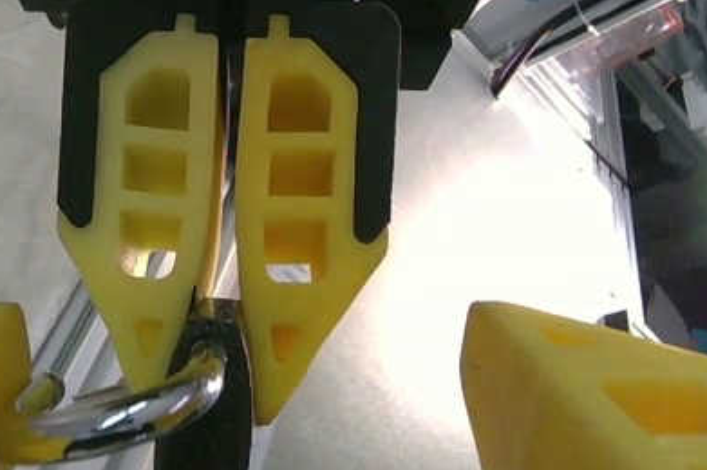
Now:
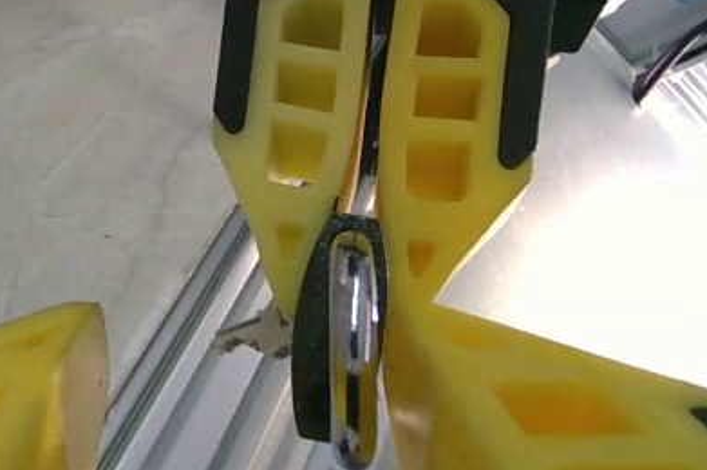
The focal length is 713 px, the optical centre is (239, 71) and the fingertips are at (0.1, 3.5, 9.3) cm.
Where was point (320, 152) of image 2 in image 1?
[176, 235]
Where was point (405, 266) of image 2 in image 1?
[270, 352]
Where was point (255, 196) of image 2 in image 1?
[108, 290]
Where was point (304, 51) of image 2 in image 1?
[151, 133]
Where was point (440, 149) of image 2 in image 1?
[297, 224]
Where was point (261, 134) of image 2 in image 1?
[110, 225]
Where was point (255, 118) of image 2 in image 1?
[103, 209]
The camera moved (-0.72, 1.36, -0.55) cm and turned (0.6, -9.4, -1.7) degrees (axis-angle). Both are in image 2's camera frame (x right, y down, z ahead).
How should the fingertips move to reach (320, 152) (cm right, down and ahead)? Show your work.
Same point in image 1: (176, 235)
Lens distortion: small
Corrected for the turn = (176, 235) rotated by (-0.6, 9.4, 1.7) degrees = (288, 242)
Disparity in y = 242 − 152 = 90 px
Pixels from centre = 242 − 71 = 171 px
Depth = (focal length × move down − pixels from centre × move ahead) / disparity = (713 × 1.36 − 171 × (-0.55)) / 90 = (969.68 − (-94.05)) / 90 = 1063.73 / 90 = 11.8 cm
Right of the camera = (x − centre x) × depth / focal length = (320 − 239) × 11.8 / 713 = 1.3 cm
Down from the camera = (y − centre y) × depth / focal length = (152 − 71) × 11.8 / 713 = 1.3 cm
From the fingertips = (right, down, depth) − fingertips = (1.3, 1.3, 11.8) − (0.1, 3.5, 9.3) = (1.2, -2.2, 2.5) cm
If I closed now, would that point be between the fingertips? no
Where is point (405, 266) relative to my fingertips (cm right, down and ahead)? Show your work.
Same point in image 1: (270, 352)
Lens distortion: small
Corrected for the turn = (270, 352) rotated by (-0.6, 9.4, 1.7) degrees = (381, 369)
Disparity in y = 369 − 266 = 103 px
Pixels from centre = 369 − 71 = 298 px
Depth = (focal length × move down − pixels from centre × move ahead) / disparity = (713 × 1.36 − 298 × (-0.55)) / 103 = (969.68 − (-163.9)) / 103 = 1133.58 / 103 = 11.0 cm
Right of the camera = (x − centre x) × depth / focal length = (405 − 239) × 11.0 / 713 = 2.6 cm
Down from the camera = (y − centre y) × depth / focal length = (266 − 71) × 11.0 / 713 = 3.0 cm
From the fingertips = (right, down, depth) − fingertips = (2.6, 3.0, 11.0) − (0.1, 3.5, 9.3) = (2.5, -0.5, 1.7) cm
If I closed now, would that point be between the fingertips? no
